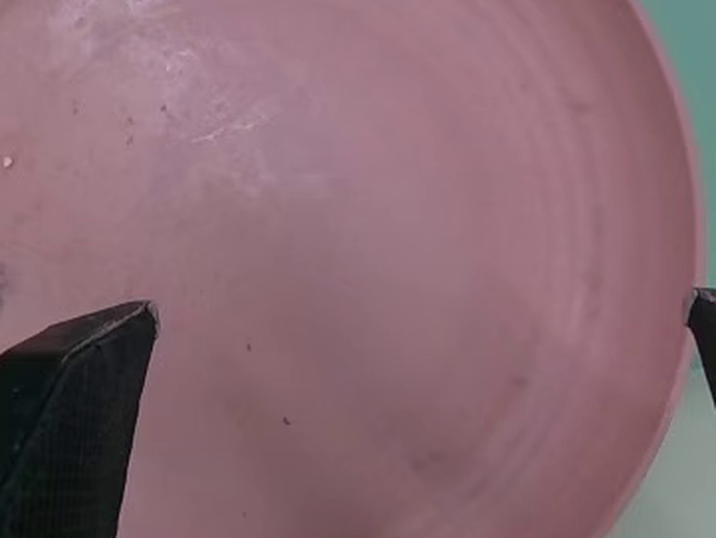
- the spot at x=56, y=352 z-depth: 7.8 centimeters
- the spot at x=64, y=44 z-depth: 18.2 centimeters
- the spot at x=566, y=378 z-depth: 18.2 centimeters
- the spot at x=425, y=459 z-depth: 18.5 centimeters
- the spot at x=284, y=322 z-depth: 18.8 centimeters
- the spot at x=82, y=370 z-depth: 7.8 centimeters
